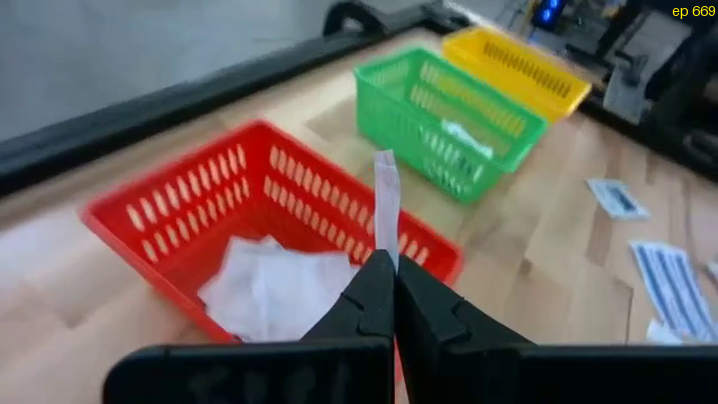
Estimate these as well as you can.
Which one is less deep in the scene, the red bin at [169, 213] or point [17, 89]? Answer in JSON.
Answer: {"estimate": "red bin at [169, 213]"}
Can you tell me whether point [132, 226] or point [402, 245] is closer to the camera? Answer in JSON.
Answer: {"estimate": "point [132, 226]"}
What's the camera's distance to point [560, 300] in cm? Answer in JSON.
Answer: {"estimate_cm": 26.5}
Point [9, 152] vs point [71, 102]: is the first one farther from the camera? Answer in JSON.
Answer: {"estimate": false}
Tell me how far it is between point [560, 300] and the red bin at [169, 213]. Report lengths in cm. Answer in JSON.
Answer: {"estimate_cm": 26.8}
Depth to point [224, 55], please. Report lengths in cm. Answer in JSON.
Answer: {"estimate_cm": 178.2}
